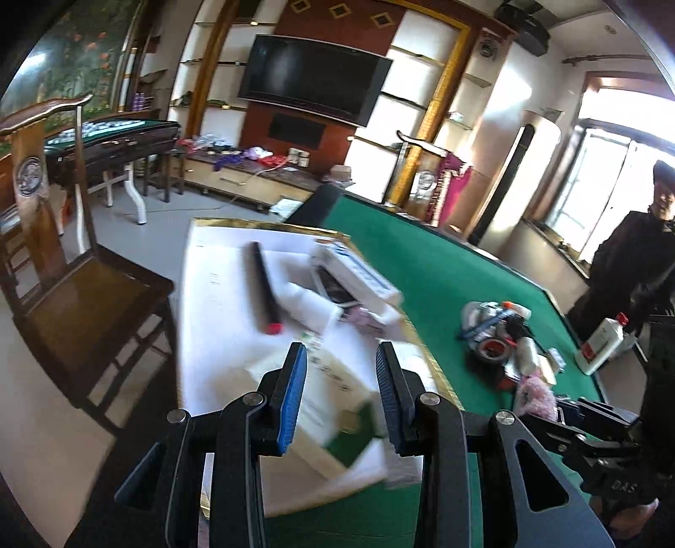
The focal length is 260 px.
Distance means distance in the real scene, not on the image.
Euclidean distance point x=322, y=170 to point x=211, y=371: 2.28 m
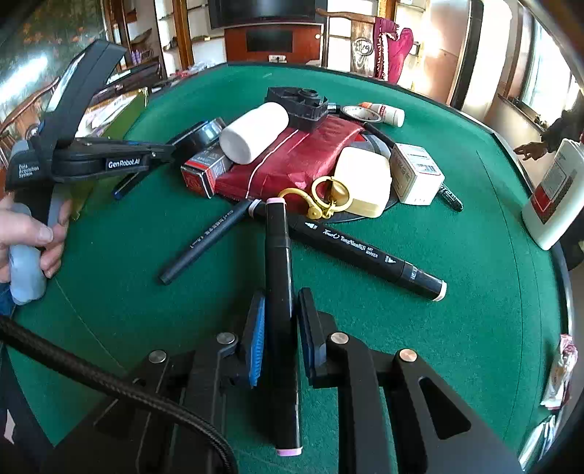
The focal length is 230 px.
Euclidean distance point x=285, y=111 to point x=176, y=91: 0.41 m
